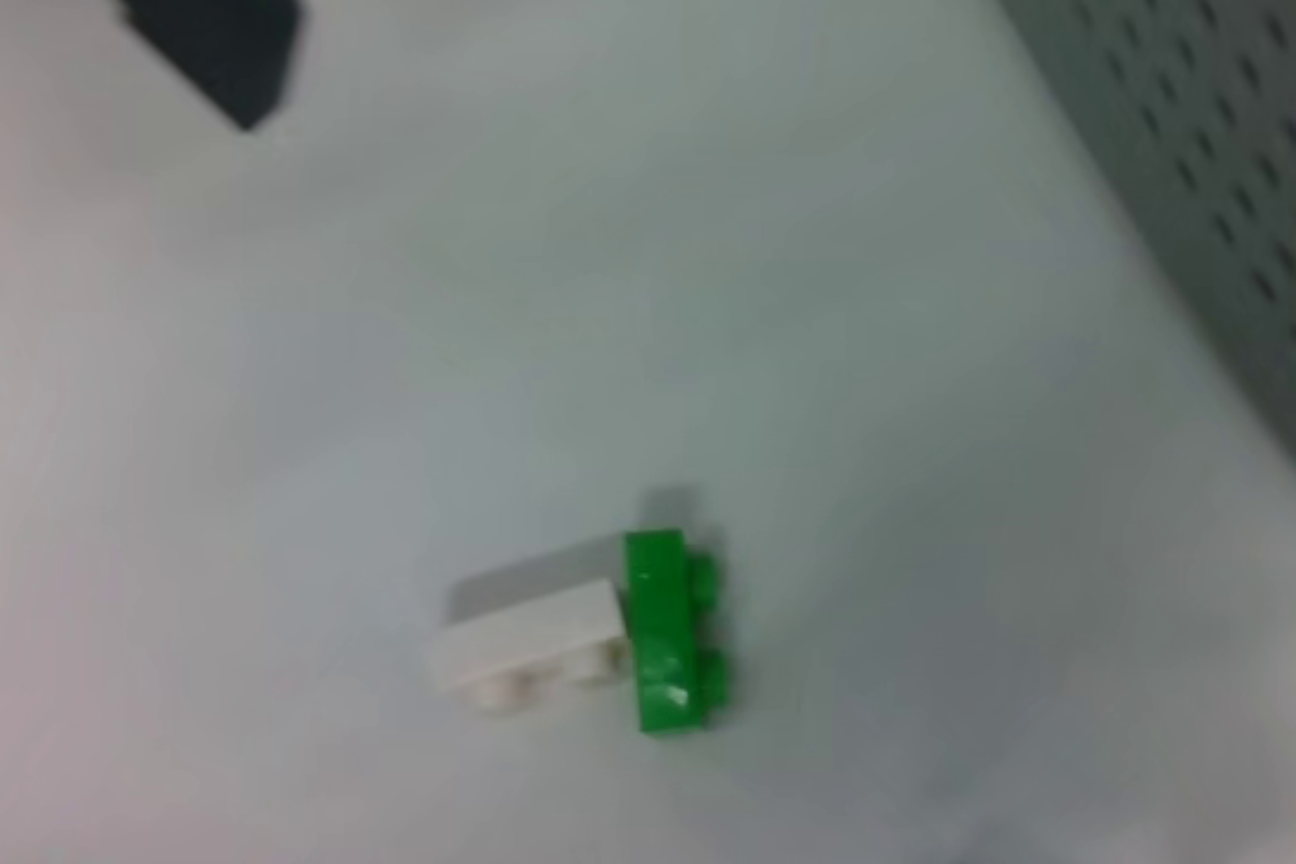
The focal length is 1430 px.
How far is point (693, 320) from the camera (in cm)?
25.3
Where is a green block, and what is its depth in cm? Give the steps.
Pixel: (674, 585)
Edge pixels: (666, 531), (686, 727)
Span in pixels = sqrt((686 - 666)^2 + (727 - 531)^2) = 197 px
Actual span: about 3.0 cm
Distance = focal length * actual span / span in pixels = 1430 * 3.0 / 197 = 21.8 cm
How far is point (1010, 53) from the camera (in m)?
0.26
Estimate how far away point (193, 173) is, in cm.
27.1
